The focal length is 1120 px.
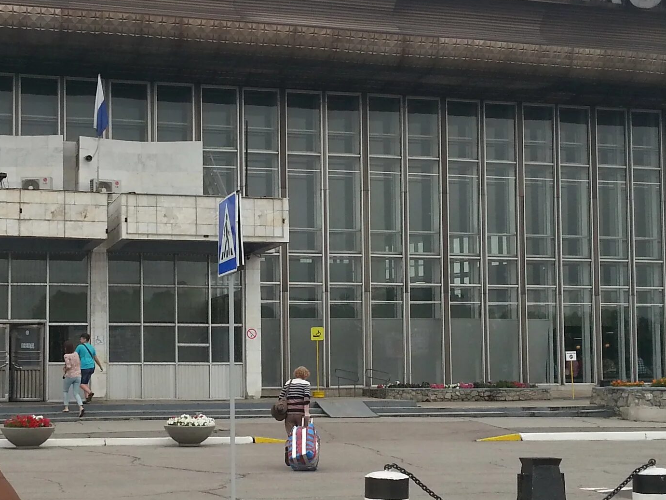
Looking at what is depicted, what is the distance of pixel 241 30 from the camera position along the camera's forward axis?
39.5 metres

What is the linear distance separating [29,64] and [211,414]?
14.9 metres

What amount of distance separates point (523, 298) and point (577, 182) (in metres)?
5.62

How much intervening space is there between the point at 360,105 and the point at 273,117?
3.63 meters

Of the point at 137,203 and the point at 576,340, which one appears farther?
the point at 576,340

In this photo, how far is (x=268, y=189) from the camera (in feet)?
141

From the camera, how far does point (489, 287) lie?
45.8m

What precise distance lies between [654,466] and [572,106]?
35748 millimetres

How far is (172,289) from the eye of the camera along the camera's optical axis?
124 feet

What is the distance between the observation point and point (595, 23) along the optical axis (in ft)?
148

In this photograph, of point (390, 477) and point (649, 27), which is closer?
point (390, 477)

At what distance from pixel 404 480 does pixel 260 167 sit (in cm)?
3167

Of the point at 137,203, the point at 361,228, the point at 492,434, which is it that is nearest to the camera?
the point at 492,434

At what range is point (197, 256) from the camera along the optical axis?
38035 millimetres

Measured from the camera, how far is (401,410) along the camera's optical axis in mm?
36016

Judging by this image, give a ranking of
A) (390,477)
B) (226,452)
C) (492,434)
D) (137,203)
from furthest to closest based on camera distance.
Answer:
(137,203) → (492,434) → (226,452) → (390,477)

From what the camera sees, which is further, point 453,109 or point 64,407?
point 453,109

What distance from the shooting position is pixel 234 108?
42.8 m

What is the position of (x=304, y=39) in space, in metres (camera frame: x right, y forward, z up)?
(-1.05, 40.38, 7.50)

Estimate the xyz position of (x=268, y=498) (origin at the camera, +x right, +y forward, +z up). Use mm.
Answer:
(-900, 15431, -3456)

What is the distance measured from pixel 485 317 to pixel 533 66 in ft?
32.7

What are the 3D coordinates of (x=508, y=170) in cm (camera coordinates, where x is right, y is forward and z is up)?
(713, 4671, 325)

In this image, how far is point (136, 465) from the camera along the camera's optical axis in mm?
19774
